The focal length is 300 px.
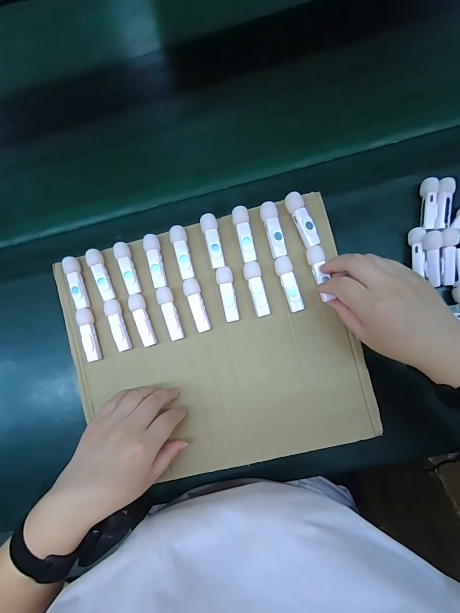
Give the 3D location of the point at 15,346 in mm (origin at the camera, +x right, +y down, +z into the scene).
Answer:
(-315, 64, 414)

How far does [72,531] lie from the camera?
0.240 metres

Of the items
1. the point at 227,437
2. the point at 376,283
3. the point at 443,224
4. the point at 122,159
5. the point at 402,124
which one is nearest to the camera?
the point at 376,283

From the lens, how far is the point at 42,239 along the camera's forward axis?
0.444m

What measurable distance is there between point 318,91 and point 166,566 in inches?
23.43

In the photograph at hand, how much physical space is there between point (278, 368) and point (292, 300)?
0.081 meters

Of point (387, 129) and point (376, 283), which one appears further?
point (387, 129)

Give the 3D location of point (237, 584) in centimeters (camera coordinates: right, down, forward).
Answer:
(0.5, 21.2, 19.6)

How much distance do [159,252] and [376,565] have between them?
367 mm

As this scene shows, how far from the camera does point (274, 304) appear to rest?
0.360 m

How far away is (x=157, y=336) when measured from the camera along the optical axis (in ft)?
1.188

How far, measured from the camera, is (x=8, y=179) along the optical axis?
49.5cm

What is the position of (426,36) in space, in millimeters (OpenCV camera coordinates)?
(267, -359, 484)

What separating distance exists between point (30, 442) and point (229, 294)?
1.222ft

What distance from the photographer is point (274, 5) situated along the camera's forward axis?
49.8 cm

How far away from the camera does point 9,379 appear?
0.412 metres

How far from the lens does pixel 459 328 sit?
283 millimetres

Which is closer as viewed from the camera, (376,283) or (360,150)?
(376,283)

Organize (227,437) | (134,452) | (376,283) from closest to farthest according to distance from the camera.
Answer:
(134,452) → (376,283) → (227,437)

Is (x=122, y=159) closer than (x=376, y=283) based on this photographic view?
No

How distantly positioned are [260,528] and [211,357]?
0.185m

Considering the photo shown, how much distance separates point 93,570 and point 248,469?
0.672ft

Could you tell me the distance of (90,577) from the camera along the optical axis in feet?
0.727
